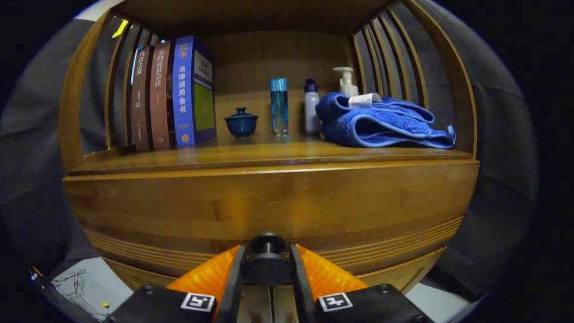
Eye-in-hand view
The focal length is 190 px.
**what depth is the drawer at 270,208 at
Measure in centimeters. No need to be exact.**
About 15cm.

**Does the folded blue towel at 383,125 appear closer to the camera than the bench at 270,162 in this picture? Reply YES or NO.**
NO

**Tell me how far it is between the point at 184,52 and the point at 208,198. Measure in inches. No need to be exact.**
They're about 13in apart.

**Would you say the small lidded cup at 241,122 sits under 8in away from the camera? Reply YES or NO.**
NO

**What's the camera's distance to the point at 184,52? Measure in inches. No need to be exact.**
Close to 10in.

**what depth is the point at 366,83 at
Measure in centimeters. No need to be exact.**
Its depth is about 44cm.

